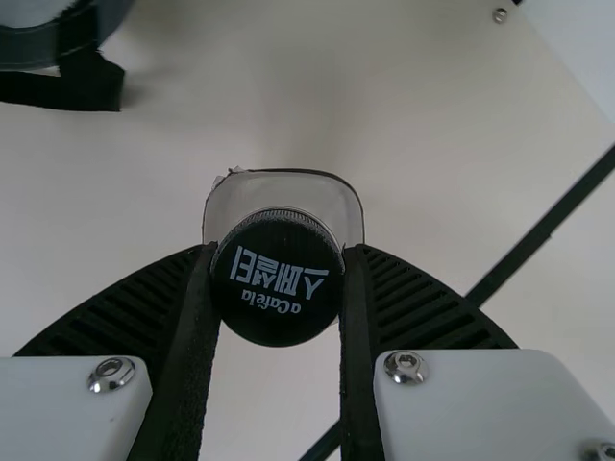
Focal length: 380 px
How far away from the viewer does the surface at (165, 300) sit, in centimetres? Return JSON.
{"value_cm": 9.3}
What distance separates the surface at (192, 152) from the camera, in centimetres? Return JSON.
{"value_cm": 30.6}
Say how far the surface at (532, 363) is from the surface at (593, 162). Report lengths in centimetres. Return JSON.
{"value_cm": 37.2}
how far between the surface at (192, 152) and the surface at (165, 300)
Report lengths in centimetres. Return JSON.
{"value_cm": 23.5}
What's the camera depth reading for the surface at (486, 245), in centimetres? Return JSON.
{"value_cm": 33.7}
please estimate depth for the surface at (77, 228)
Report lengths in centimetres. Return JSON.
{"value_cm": 29.7}
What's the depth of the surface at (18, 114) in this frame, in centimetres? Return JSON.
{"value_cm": 28.9}
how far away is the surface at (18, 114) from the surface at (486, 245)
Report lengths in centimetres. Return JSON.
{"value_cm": 40.0}
